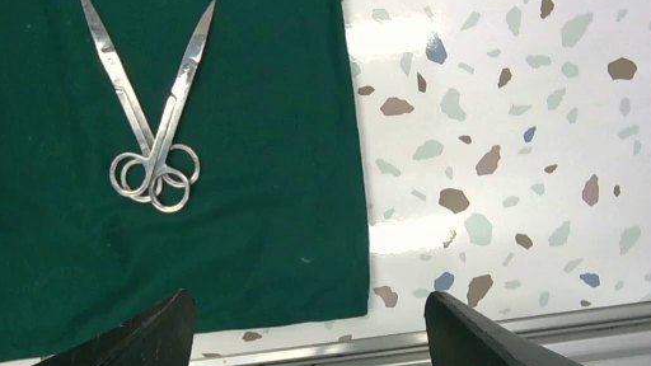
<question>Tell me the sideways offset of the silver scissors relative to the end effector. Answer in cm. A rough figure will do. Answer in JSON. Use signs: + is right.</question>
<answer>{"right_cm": -10}</answer>
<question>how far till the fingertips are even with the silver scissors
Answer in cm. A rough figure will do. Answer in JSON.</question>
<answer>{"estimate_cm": 17}</answer>
